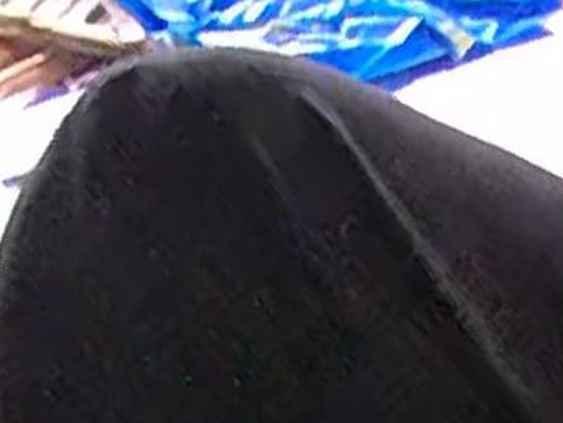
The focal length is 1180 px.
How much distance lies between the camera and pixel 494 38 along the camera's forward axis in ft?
4.118

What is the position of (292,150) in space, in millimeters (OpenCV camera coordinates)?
(4, -21, 415)

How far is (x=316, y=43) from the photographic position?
1.306 metres

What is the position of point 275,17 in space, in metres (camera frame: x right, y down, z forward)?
(-0.004, -0.228, 1.430)

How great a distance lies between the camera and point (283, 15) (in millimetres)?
1423

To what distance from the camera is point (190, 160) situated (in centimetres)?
39.8

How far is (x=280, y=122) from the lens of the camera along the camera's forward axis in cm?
41.2

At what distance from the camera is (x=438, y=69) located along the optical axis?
1238 mm

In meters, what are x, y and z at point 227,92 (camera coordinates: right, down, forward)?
(-0.017, -0.039, 0.403)

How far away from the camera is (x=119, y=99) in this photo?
384 mm

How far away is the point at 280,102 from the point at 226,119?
0.069 feet

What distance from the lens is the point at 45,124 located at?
1.515 m

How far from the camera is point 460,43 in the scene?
1.260 m
